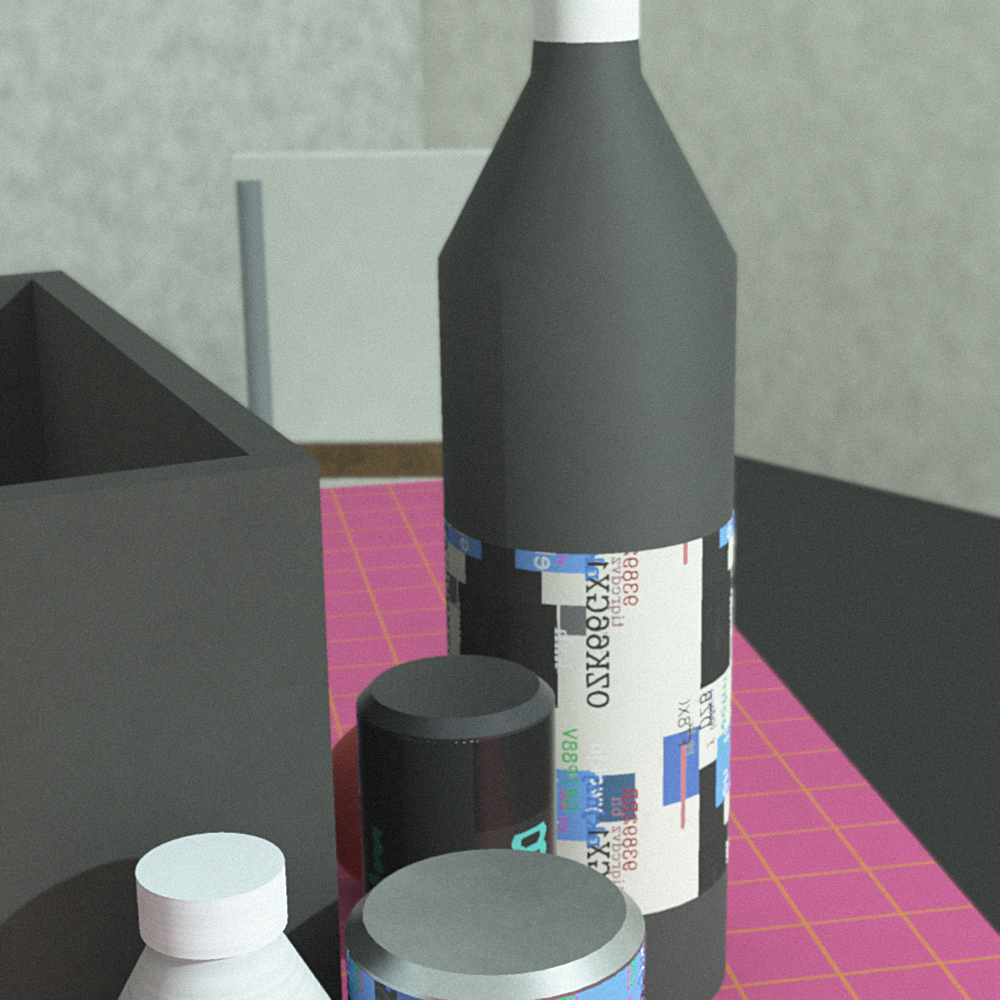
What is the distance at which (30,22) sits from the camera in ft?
13.105

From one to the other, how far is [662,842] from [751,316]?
3586 mm

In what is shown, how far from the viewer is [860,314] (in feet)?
12.909

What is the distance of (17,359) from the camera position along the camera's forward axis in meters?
0.655

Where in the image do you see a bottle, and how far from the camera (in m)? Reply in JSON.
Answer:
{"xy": [602, 469], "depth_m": 0.573}

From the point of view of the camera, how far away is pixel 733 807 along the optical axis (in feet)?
2.553

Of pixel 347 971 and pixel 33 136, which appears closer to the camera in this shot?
pixel 347 971

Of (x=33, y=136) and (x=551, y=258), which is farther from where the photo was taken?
(x=33, y=136)

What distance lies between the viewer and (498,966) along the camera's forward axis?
1.394 ft

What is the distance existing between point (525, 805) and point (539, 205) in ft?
0.539

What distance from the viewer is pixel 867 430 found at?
3981 millimetres

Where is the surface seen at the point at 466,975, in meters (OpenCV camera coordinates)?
(-0.007, 0.098, 0.422)

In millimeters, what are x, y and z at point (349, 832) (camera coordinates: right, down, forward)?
(-51, 112, 688)

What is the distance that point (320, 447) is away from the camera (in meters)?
2.768

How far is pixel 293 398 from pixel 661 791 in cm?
183.7

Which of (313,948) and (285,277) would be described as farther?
(285,277)

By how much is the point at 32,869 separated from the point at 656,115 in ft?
0.907

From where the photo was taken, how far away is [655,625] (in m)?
0.590
